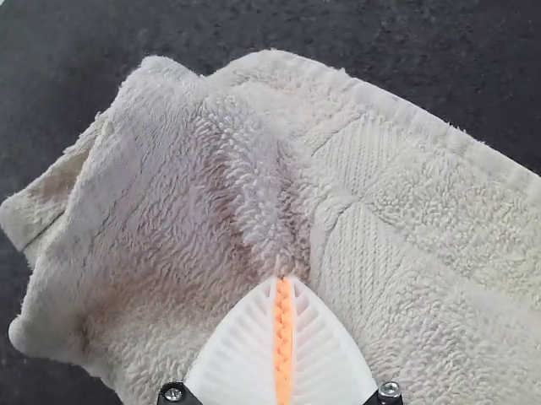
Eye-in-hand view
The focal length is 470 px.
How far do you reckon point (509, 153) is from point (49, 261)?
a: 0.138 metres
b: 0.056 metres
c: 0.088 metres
a
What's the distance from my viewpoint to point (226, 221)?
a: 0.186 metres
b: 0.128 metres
b
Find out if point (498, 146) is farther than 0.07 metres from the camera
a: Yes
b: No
a
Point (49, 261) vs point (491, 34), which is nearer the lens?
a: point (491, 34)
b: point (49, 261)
b
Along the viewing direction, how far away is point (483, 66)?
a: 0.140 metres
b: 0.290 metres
a
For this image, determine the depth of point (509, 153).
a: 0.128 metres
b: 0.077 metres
a
